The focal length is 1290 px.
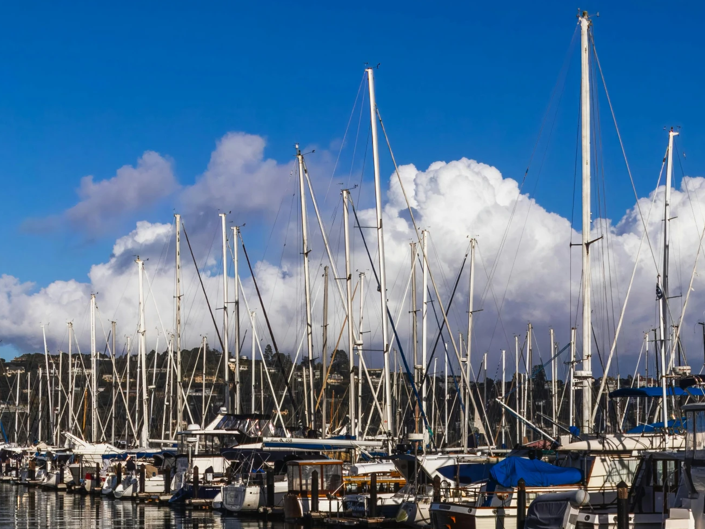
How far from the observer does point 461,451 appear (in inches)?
2308

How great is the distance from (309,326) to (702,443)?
35.3 metres

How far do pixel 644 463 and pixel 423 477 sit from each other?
57.7 feet

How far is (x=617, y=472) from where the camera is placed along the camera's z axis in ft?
139

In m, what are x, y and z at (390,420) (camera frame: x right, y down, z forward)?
(1.82, 7.54, 62.14)

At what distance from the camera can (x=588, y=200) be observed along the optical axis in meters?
43.3

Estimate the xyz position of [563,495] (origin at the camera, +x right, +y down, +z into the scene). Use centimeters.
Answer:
(644, 706, 3905)

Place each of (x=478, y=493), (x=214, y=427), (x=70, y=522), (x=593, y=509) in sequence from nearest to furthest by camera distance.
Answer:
1. (x=593, y=509)
2. (x=478, y=493)
3. (x=70, y=522)
4. (x=214, y=427)

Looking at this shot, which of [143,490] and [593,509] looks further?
[143,490]

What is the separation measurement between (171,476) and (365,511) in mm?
26509

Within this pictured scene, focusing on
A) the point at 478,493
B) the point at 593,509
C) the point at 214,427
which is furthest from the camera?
the point at 214,427

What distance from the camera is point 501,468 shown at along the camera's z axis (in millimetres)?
42212

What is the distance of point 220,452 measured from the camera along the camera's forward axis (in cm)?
7361

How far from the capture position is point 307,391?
229 feet

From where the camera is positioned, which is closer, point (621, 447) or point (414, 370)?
point (621, 447)

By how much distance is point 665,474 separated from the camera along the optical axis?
125 ft

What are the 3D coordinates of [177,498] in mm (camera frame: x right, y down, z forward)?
(-9216, 12393, 68562)

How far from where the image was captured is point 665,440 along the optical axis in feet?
141

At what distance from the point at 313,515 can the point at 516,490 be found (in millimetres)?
13301

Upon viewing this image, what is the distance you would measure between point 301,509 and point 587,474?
16252mm

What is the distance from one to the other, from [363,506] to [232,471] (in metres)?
18.9

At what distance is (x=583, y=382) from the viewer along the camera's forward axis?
1646 inches
